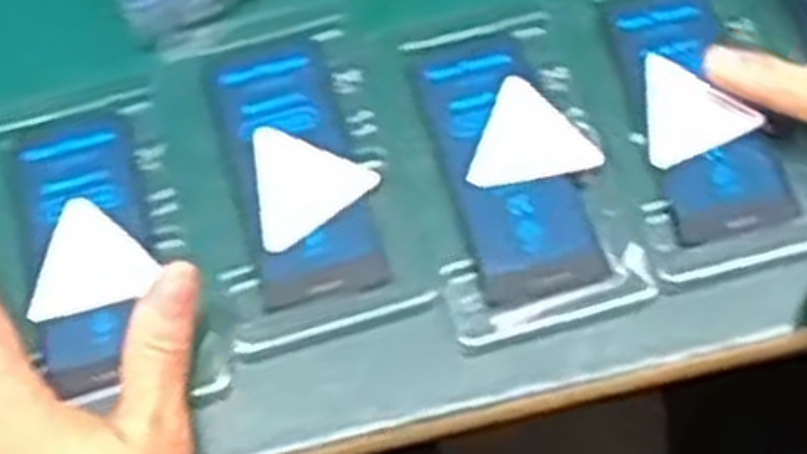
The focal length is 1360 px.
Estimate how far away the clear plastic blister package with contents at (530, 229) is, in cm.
49.8
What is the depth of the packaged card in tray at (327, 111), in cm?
49.3
